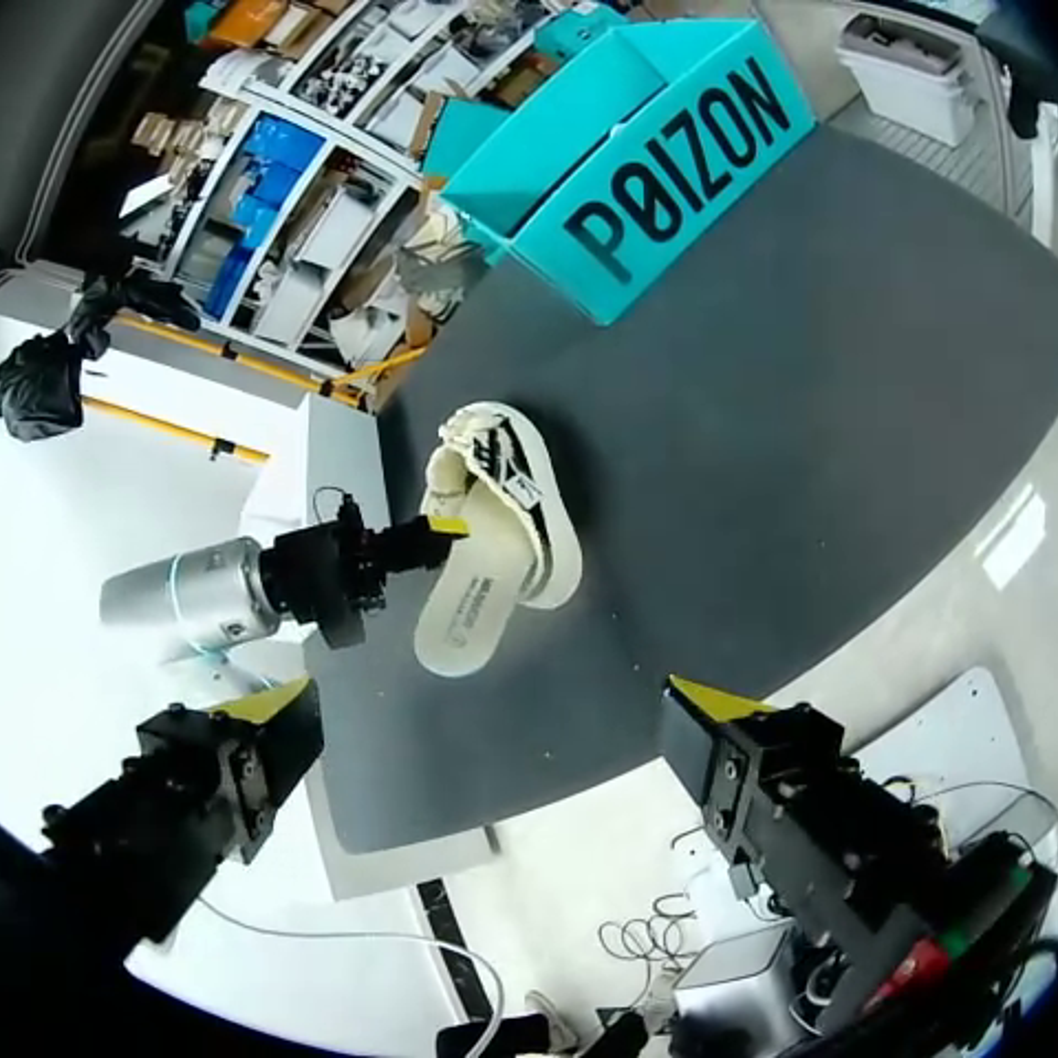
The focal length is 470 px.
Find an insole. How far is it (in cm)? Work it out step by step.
Pixel: (472, 600)
Edges: (441, 572), (517, 601)
Span in the image = √((517 − 441)² + (601 − 572)²) = 81 px
Actual span ≈ 7.0 cm
Distance from the camera = focal length × actual span / span in the image = 470 × 7.0 / 81 = 40.6 cm
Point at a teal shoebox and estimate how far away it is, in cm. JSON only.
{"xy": [594, 164], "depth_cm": 31.0}
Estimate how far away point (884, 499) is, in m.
0.24
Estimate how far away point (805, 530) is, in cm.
28.1
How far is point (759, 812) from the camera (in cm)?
6.1
